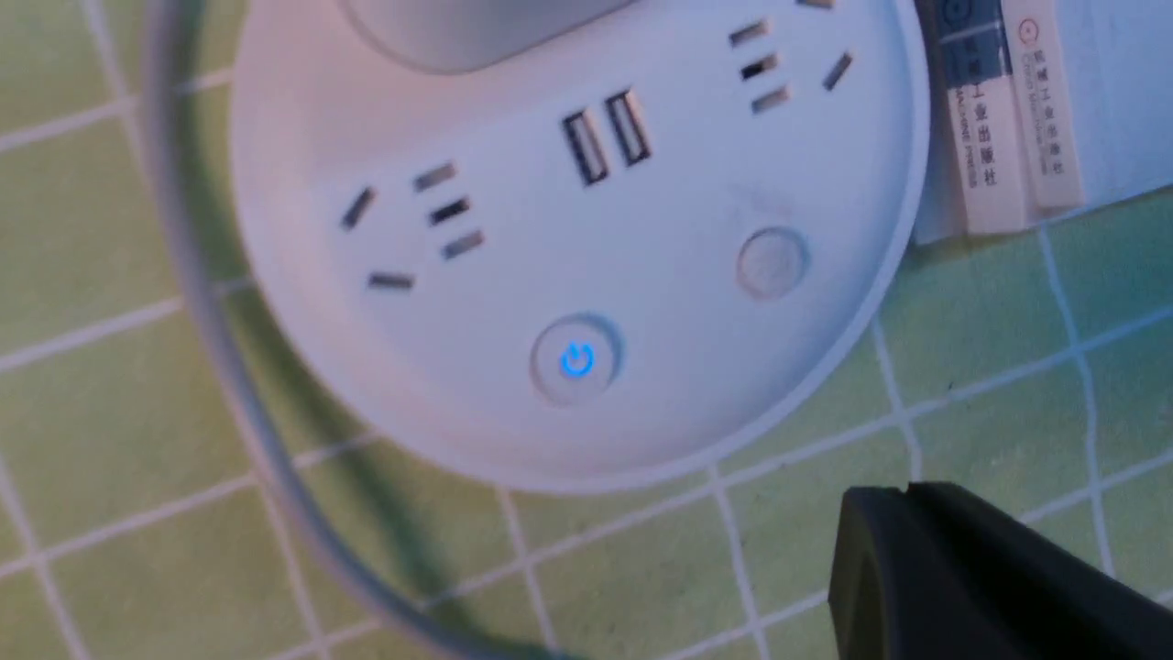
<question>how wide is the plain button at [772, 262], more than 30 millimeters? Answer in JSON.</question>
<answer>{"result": false}</answer>
